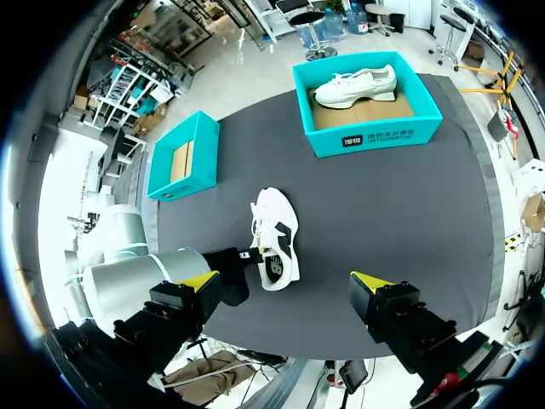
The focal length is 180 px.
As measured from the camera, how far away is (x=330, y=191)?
0.499 metres

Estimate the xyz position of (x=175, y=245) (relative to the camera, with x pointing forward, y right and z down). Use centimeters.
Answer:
(72.8, -52.5, 17.2)

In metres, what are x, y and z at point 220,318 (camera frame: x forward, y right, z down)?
(0.589, -0.260, 0.434)

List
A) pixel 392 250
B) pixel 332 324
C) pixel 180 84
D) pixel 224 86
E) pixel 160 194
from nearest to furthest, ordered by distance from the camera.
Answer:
pixel 392 250, pixel 332 324, pixel 160 194, pixel 224 86, pixel 180 84

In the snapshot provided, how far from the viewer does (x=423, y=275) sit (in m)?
0.368

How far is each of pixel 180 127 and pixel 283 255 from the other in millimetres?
716

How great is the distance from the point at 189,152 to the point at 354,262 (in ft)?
2.769

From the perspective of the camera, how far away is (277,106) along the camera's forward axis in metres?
0.607

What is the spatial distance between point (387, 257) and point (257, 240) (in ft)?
1.180

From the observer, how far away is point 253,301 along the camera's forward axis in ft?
1.790

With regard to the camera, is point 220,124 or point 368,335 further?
point 220,124

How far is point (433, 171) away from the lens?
38.8 centimetres

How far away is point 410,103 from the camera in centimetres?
41.5

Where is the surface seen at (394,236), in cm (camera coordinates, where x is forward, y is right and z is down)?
(41.9, 29.5, 7.2)

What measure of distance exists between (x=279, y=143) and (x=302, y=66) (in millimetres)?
284

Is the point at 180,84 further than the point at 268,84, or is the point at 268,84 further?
the point at 180,84

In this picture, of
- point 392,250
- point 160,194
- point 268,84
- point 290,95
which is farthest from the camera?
point 268,84

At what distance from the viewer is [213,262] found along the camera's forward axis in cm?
26.5

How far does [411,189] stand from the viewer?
412 mm

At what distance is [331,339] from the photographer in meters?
0.435

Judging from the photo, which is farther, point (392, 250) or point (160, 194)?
point (160, 194)

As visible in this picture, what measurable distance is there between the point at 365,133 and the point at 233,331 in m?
0.795

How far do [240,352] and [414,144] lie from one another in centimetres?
135.2
